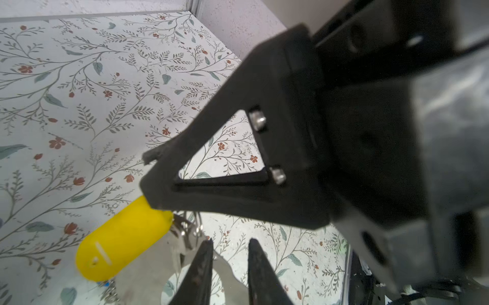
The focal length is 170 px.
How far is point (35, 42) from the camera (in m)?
0.28
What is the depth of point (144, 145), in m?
0.28
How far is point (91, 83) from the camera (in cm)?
29.2
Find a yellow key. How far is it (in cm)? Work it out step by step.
Position in the image: (109, 248)
Opposite edges: (108, 220), (137, 256)
Apparent size = √((137 − 108)² + (256 − 220)²) = 46 px
Real size ≈ 2.3 cm
Distance from the camera = focal length × real size ÷ apparent size = 170 × 2.3 ÷ 46 = 8.5 cm
